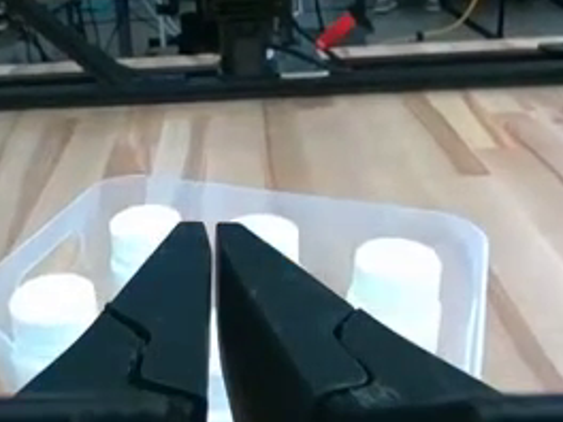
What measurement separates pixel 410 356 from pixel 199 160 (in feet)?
1.78

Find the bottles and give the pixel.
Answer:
(397, 273)

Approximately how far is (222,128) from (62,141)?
0.507 feet

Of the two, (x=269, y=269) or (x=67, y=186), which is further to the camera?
(x=67, y=186)

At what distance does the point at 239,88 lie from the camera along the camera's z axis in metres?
0.73

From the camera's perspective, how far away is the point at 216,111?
705mm

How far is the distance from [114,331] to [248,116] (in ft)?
2.09

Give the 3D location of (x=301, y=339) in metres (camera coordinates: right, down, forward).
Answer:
(0.002, 0.013, 0.072)

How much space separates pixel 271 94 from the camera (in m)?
0.74

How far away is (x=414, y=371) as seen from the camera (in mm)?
67

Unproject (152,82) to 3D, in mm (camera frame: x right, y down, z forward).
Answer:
(-139, -139, 732)

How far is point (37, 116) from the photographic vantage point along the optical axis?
708 mm

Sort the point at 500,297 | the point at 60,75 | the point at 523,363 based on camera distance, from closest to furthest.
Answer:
the point at 523,363 → the point at 500,297 → the point at 60,75

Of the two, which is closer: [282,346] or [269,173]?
[282,346]

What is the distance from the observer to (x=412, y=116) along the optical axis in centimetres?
69.4

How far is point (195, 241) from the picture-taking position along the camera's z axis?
0.10 metres

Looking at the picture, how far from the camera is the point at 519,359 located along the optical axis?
388 mm
